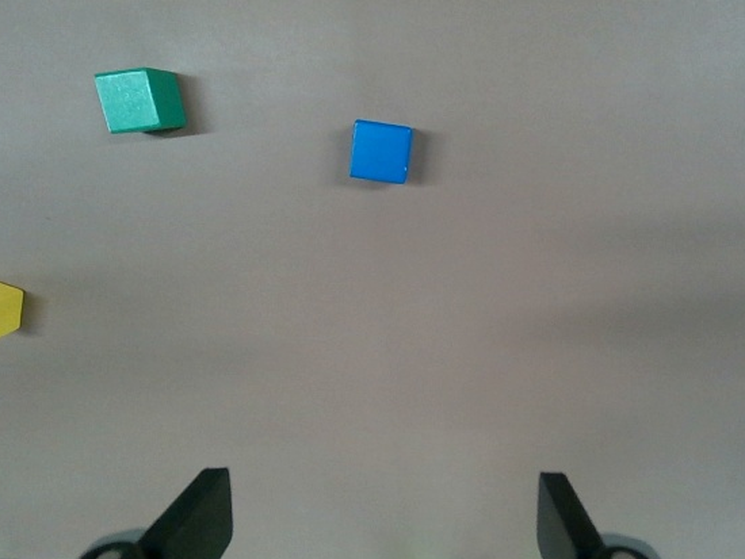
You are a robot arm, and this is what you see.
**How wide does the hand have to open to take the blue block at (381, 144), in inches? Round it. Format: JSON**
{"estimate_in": 2}

